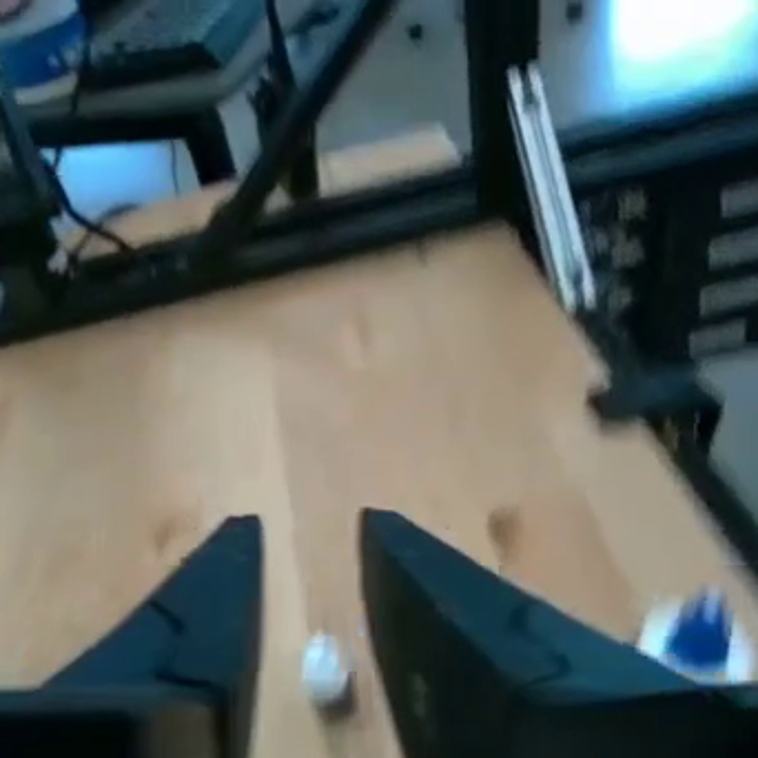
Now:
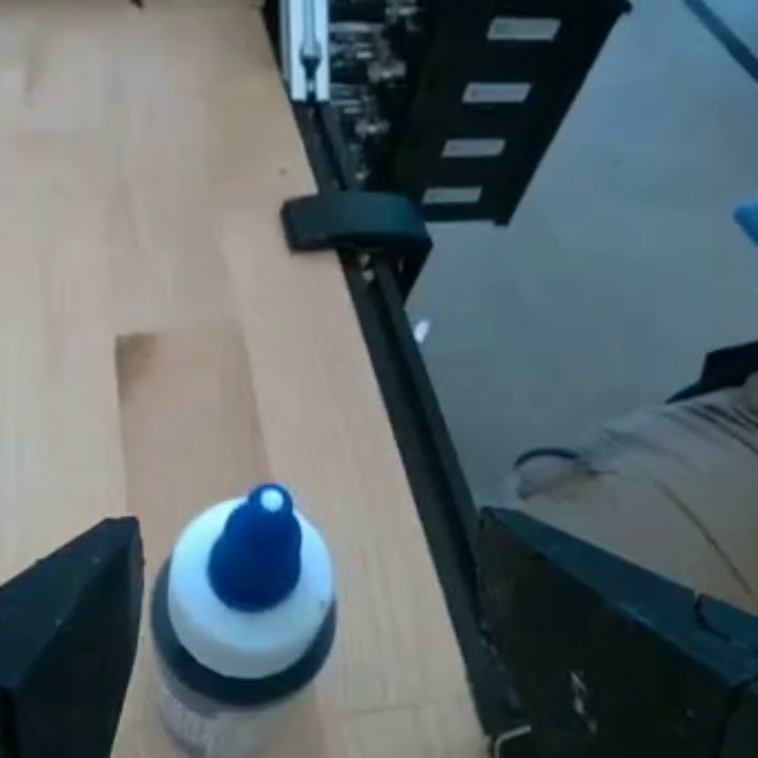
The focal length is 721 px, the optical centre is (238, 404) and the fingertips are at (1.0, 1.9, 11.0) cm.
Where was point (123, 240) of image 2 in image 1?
[469, 443]
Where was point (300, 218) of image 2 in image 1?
[606, 403]
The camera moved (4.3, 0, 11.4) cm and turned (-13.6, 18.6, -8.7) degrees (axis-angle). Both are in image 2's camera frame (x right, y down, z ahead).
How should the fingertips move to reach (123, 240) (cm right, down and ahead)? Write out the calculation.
In image 1: (469, 443)
Lens distortion: small
Without the rotation = (469, 443) rotated by (13.6, -18.6, 8.7) degrees = (233, 288)
Disparity in x = 233 - 123 = 110 px
Pixels from centre = 233 - 238 = -5 px
Depth = (focal length * move right - pixels from centre * move ahead) / disparity = (721 * 4.3 - (-5) * 11.4) / 110 = (3100.3 - (-57)) / 110 = 3157.3 / 110 = 28.7 cm
Right of the camera = (x - centre x) * depth / focal length = (123 - 238) * 28.7 / 721 = -4.6 cm
Down from the camera = (y - centre y) * depth / focal length = (240 - 404) * 28.7 / 721 = -6.5 cm
Offset = (right, down, depth) - fingertips = (-4.6, -6.5, 28.7) - (1.0, 1.9, 11.0) = (-5.6, -8.4, 17.7) cm
Between the fingers? no
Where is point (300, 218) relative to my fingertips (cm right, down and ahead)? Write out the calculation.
In image 1: (606, 403)
Lens distortion: small
Without the rotation = (606, 403) rotated by (13.6, -18.6, 8.7) degrees = (358, 272)
Disparity in x = 358 - 300 = 58 px
Pixels from centre = 358 - 238 = 120 px
Depth = (focal length * move right - pixels from centre * move ahead) / disparity = (721 * 4.3 - 120 * 11.4) / 58 = (3100.3 - 1368) / 58 = 1732.3 / 58 = 29.9 cm
Right of the camera = (x - centre x) * depth / focal length = (300 - 238) * 29.9 / 721 = 2.6 cm
Down from the camera = (y - centre y) * depth / focal length = (218 - 404) * 29.9 / 721 = -7.7 cm
Offset = (right, down, depth) - fingertips = (2.6, -7.7, 29.9) - (1.0, 1.9, 11.0) = (1.6, -9.6, 18.9) cm
Between the fingers? no
